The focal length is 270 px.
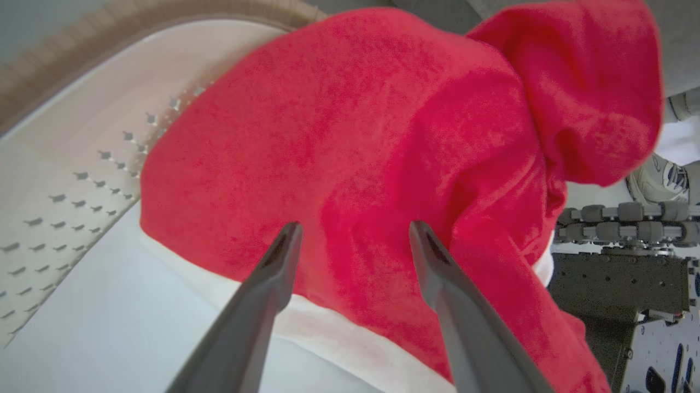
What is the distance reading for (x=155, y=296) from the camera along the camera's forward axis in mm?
153

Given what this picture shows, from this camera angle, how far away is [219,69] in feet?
0.401

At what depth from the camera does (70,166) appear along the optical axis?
0.342ft

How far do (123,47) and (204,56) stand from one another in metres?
0.030

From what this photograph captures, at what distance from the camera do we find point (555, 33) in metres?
0.095

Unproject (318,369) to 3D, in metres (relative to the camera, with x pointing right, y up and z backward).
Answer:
(-0.022, -0.109, -0.177)

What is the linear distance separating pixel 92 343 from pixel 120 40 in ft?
0.521

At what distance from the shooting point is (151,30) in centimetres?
9.3

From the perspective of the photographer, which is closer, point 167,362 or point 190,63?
point 190,63

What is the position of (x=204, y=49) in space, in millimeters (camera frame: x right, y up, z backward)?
(-62, 68, -110)

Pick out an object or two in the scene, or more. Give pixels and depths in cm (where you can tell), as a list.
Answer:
- red clothing (382, 136)
- shoe (661, 174)
- perforated basket wall (71, 191): 11.3 cm

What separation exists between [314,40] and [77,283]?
182 mm

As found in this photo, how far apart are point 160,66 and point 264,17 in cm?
4.8

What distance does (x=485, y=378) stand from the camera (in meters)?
0.056

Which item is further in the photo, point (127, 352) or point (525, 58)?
point (127, 352)

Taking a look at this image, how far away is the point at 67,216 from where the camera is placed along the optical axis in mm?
120

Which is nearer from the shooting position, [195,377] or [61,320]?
[195,377]

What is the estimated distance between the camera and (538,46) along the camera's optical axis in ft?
0.328
